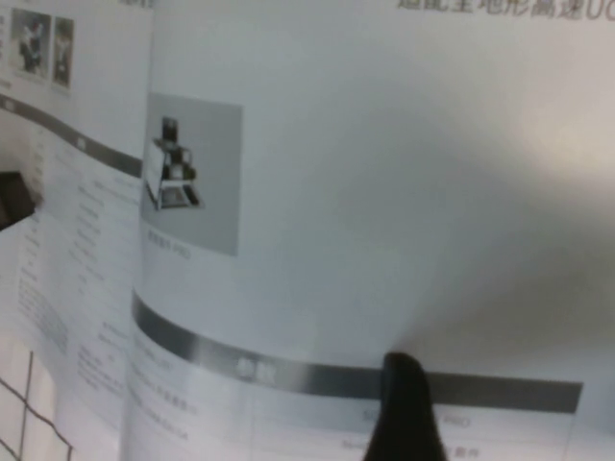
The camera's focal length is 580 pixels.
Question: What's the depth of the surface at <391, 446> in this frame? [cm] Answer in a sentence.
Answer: The estimated depth of the surface at <391, 446> from the camera is 8.4 cm.

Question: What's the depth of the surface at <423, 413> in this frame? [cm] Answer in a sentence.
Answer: The estimated depth of the surface at <423, 413> from the camera is 9.2 cm.

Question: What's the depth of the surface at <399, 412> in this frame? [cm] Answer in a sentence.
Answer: The estimated depth of the surface at <399, 412> from the camera is 9.2 cm.

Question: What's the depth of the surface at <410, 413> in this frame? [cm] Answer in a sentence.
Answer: The estimated depth of the surface at <410, 413> from the camera is 9.2 cm.

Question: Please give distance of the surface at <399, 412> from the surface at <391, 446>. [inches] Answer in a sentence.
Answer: The actual distance between the surface at <399, 412> and the surface at <391, 446> is close to 0.4 in.

